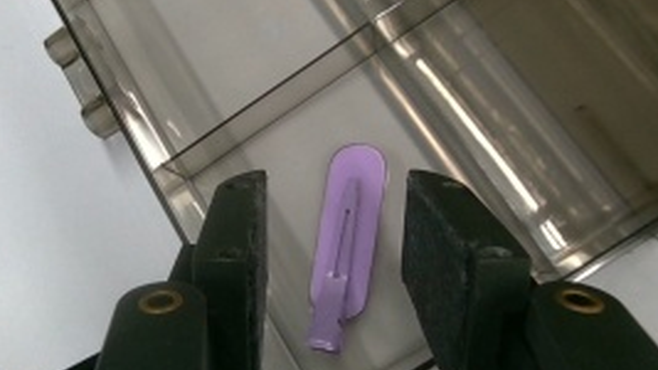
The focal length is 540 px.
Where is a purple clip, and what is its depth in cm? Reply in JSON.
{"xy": [348, 228], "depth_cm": 13.8}
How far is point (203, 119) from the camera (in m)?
0.155
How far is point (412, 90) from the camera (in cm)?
14.5
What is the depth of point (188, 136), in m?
0.155
